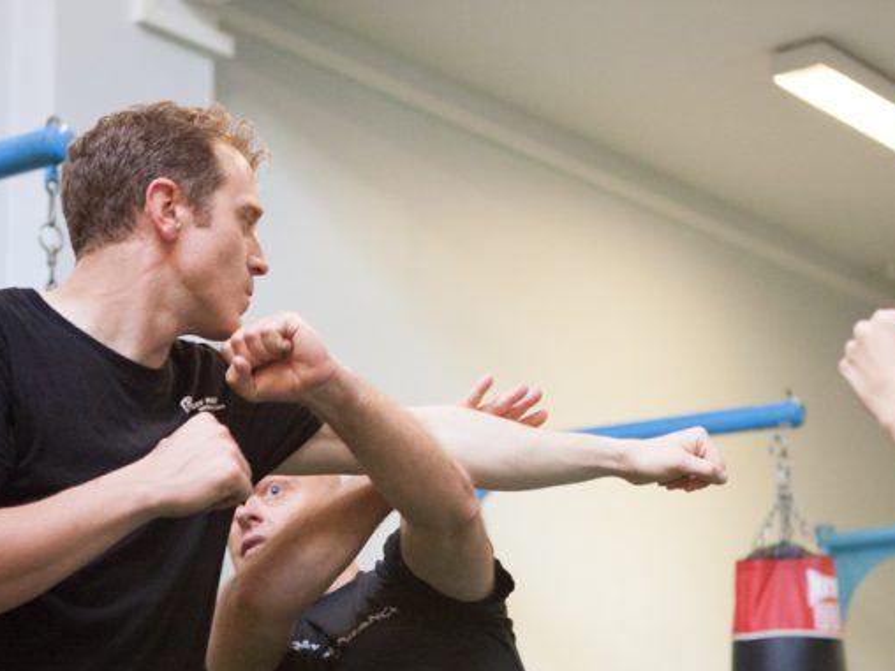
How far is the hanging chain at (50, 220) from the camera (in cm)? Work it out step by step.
Edges: (46, 167), (53, 287)
True size ≈ 18.9 cm
Size in pixels = sqrt((53 - 46)^2 + (287 - 167)^2) = 120 px
Focal length ≈ 1700 px
Depth = focal length * true size / size in pixels = 1700 * 18.9 / 120 = 267.7 cm
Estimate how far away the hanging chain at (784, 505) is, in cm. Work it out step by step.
Edges: (776, 429), (783, 553)
True size ≈ 34.4 cm
Size in pixels = sqrt((783 - 776)^2 + (553 - 429)^2) = 124 px
Depth = focal length * true size / size in pixels = 1700 * 34.4 / 124 = 471.6 cm
